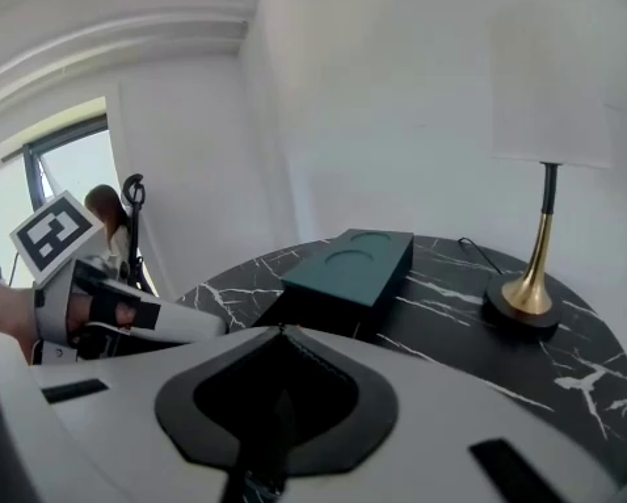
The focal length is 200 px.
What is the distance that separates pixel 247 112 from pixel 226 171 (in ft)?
1.66

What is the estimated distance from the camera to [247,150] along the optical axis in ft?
4.42

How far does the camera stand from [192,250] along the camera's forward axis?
1.34 m

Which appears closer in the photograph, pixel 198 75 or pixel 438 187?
pixel 438 187

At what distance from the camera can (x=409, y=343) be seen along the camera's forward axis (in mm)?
244

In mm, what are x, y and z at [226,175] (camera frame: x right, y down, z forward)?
(-647, -566, 1318)

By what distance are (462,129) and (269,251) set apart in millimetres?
1542

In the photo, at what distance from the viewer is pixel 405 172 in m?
0.52

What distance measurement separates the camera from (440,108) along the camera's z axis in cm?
36.9

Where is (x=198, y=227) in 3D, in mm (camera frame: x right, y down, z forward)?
(-853, -167, 1319)

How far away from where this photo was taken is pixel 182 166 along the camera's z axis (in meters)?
1.13

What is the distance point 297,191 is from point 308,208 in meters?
0.13

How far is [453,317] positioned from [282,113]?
1.11m

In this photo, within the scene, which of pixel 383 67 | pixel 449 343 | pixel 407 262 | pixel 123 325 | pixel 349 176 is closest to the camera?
pixel 123 325

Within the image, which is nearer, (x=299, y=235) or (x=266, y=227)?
(x=299, y=235)

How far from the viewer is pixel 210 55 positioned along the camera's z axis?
37.81 inches

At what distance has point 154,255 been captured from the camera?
1.19 metres

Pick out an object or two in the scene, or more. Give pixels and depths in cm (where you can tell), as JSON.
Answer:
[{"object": "brass-footed lamp", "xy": [531, 289]}, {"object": "container", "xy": [349, 267], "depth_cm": 31.0}]
